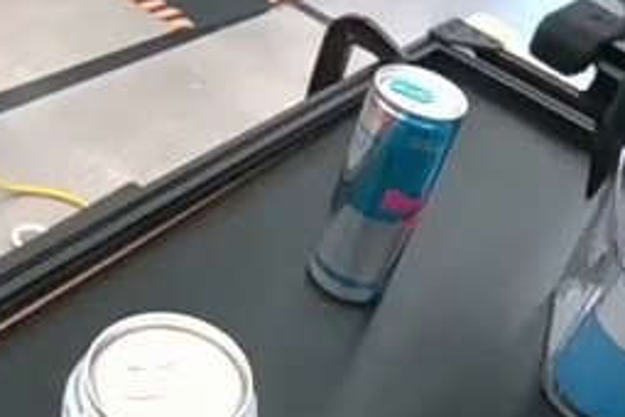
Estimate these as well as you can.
Prompt: The blue-tabbed can at (415, 104) width?
A) 4.8 centimetres B) 8.9 centimetres C) 2.6 centimetres
Response: A

Prompt: How far does the camera sit from the silver can at (160, 376)?
A) 99.1 centimetres B) 50.7 centimetres C) 26.0 centimetres D) 13.3 centimetres
Response: C

Prompt: Give me the depth of the blue-tabbed can at (415, 104).
A) 41.5 centimetres B) 84.7 centimetres
Response: A

Prompt: Give the true size of the blue-tabbed can at (415, 104) along its longest axis.
A) 20.5 centimetres B) 14.3 centimetres
Response: B

